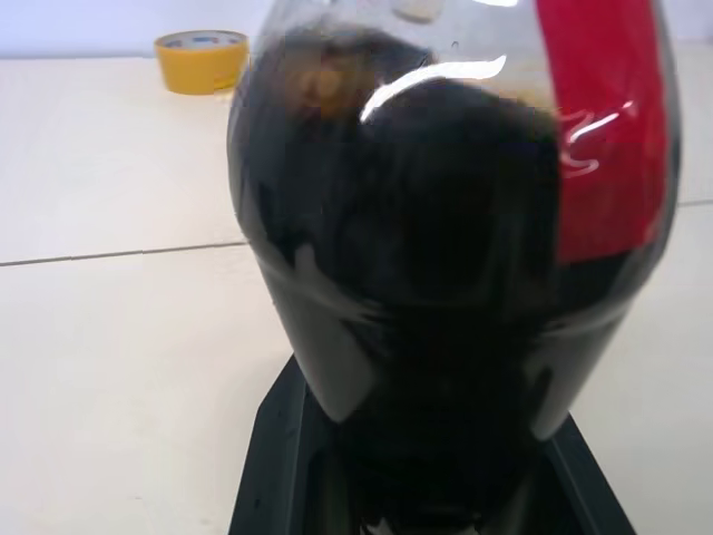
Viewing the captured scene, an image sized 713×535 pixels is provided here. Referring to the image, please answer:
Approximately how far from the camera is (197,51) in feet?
1.268

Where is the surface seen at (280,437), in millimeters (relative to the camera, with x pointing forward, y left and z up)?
(62, 11, -23)

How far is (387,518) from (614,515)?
32mm

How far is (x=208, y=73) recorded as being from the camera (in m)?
0.397

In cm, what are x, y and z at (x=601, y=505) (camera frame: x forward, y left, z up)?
(5.9, -3.3, -3.1)

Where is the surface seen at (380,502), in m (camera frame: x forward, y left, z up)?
(0.067, -0.004, -0.035)

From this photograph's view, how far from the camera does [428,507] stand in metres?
0.066

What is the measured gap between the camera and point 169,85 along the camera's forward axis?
40.9cm

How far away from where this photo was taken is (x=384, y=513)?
6.8 centimetres

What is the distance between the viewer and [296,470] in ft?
0.190

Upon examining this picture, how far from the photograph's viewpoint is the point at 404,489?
0.066 m

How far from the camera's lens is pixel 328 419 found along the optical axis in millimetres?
67

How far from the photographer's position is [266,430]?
0.063 metres
